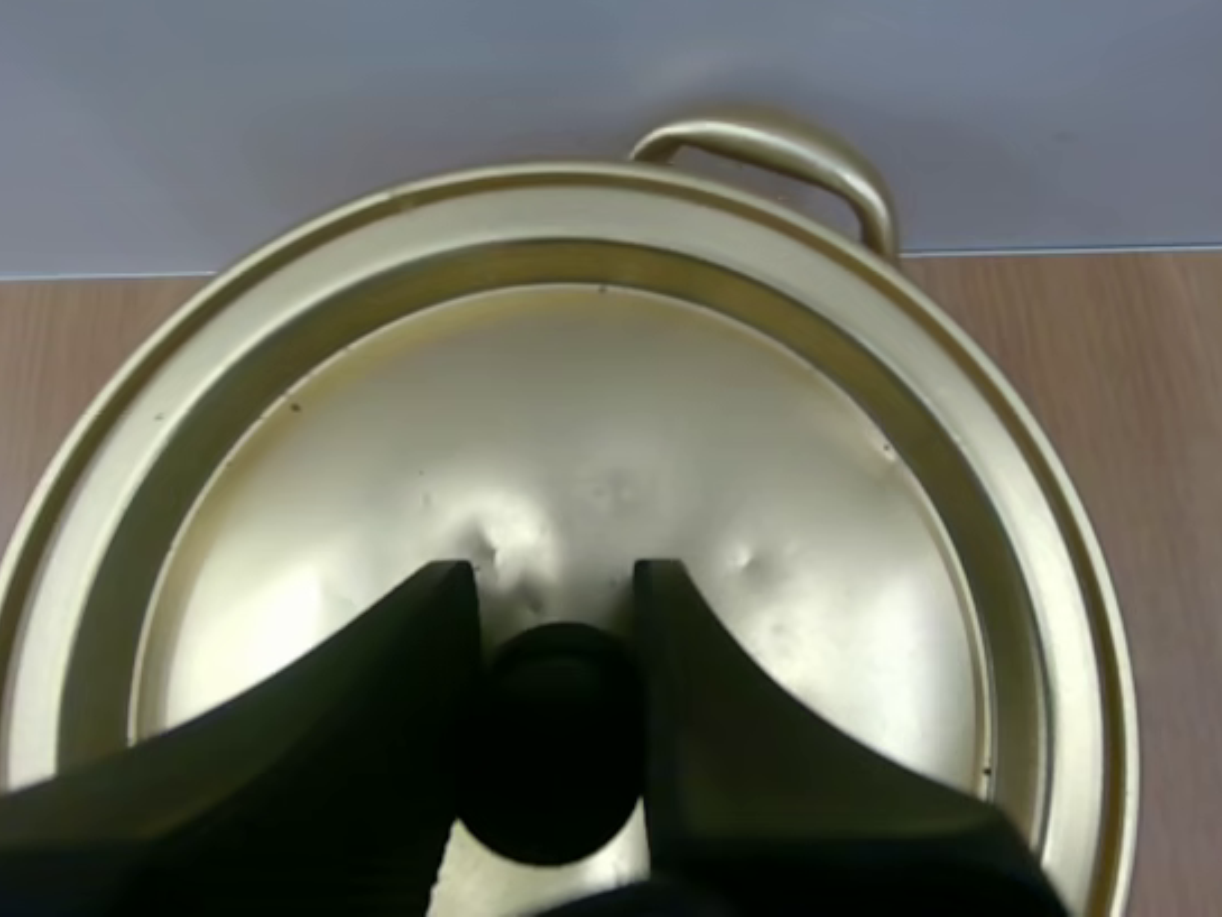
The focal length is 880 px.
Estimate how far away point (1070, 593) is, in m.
0.127
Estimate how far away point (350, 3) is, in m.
0.134
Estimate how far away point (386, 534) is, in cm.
14.0
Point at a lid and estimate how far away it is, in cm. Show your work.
Position in the image: (552, 373)
Edges: (75, 428), (1090, 531)
Size in the image = √((1090 − 75)² + (531 − 428)²) = 1020 px
Physical size ≈ 15.5 cm
Depth = focal length × physical size ÷ size in the image = 880 × 15.5 ÷ 1020 = 13.4 cm
